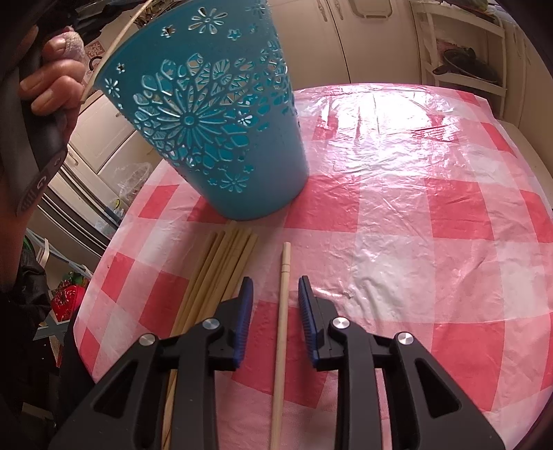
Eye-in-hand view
Operator: Depth reading at the checked tabletop at pixel <431, 243>?
(A) 0.111 metres (B) 0.228 metres (C) 0.054 metres (D) 0.468 metres
Robot: A
Operator: how far away is point <269, 151> from the camera in this shot
(A) 0.428 metres (B) 0.130 metres (C) 0.236 metres (D) 0.072 metres
Robot: B
Operator: How far is the single chopstick at pixel <282, 328> from me, looking through this camera?
(A) 0.221 metres (B) 0.033 metres (C) 0.062 metres (D) 0.117 metres
Robot: D
Operator: Is distance camera to the basket at pixel <214, 113> smaller than 0.2 metres?
(A) Yes (B) No
Robot: A
Operator: Which has the lower depth value, point <348, 223> or point <265, 334>?
(A) point <265, 334> (B) point <348, 223>
Robot: A
Operator: Which is closer to the camera if you compare point <278, 62> and point <331, 79>?
(A) point <278, 62> (B) point <331, 79>
Robot: A
Operator: Say the depth of point <105, 214>.
(A) 0.451 metres (B) 0.226 metres (C) 0.319 metres (D) 0.638 metres
Robot: D
Operator: Point <441, 296> — depth?
(A) 0.060 metres (B) 0.140 metres (C) 0.213 metres (D) 0.092 metres
Robot: D
